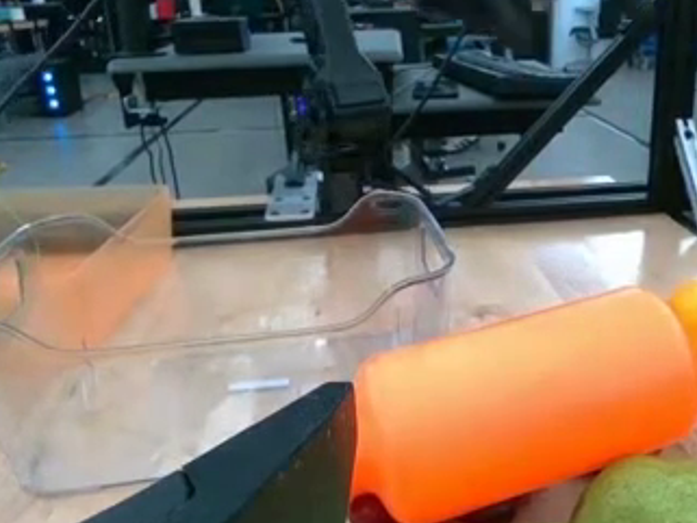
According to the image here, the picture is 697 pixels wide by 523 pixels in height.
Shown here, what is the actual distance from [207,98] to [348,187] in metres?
0.51

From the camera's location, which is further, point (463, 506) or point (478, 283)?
point (478, 283)

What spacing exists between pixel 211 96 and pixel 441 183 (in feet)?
1.58

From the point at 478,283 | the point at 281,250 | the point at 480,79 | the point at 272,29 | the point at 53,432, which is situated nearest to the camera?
the point at 53,432

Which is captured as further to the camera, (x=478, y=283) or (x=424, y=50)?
(x=424, y=50)

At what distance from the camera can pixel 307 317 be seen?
22.35 inches

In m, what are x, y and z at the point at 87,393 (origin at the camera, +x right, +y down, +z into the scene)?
(-0.165, 0.086, 0.486)

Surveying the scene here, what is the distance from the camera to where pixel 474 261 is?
650 mm

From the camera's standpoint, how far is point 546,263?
63.1 cm

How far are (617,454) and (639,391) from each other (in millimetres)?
28

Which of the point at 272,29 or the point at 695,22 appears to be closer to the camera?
the point at 695,22

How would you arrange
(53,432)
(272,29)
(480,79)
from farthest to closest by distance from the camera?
(272,29), (480,79), (53,432)

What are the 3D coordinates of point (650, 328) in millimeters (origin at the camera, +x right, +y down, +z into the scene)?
(125, 28, 277)

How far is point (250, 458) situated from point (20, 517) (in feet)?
1.15

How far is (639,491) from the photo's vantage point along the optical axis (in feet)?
0.81

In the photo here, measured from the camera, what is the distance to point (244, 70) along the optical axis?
1140 millimetres

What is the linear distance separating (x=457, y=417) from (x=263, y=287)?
0.39 m

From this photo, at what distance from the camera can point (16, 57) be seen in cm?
505.9

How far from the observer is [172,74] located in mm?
1162

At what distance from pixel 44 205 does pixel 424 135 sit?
60.0 centimetres

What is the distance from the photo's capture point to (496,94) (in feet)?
3.72

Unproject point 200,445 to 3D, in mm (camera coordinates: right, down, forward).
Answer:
(-82, 106, 418)

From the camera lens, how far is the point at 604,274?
0.60 meters
